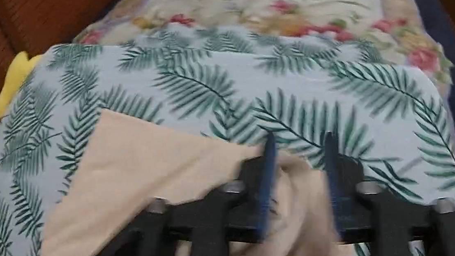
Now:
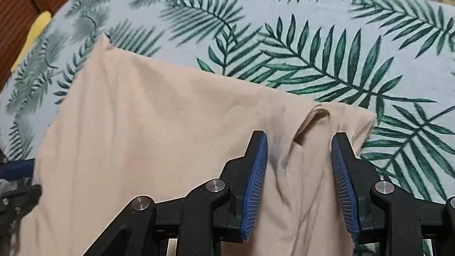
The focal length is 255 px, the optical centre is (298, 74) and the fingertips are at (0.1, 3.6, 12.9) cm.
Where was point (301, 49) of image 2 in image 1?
[291, 123]
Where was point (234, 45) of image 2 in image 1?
[232, 120]
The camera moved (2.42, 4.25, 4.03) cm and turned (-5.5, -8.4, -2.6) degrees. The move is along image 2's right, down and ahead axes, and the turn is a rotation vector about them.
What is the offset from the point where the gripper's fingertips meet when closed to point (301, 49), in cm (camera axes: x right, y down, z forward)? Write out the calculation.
In image 1: (291, 123)
Lens distortion: small
Without the rotation = (291, 123) rotated by (5.5, 8.4, 2.6) degrees = (327, 99)
Shift in y = 99 - 49 = 50 px
Pixels from centre = 99 - 74 = 25 px
Depth = (focal length × move down - pixels from centre × move ahead) / shift = (255 × 4.25 - 25 × 4.03) / 50 = (1083.75 - 100.75) / 50 = 983 / 50 = 19.7 cm
Right of the camera = (x - centre x) × depth / focal length = (301 - 298) × 19.7 / 255 = 0.2 cm
Down from the camera = (y - centre y) × depth / focal length = (49 - 74) × 19.7 / 255 = -1.9 cm
Offset = (right, down, depth) - fingertips = (0.2, -1.9, 19.7) - (0.1, 3.6, 12.9) = (0.1, -5.5, 6.8) cm
Between the fingers? no
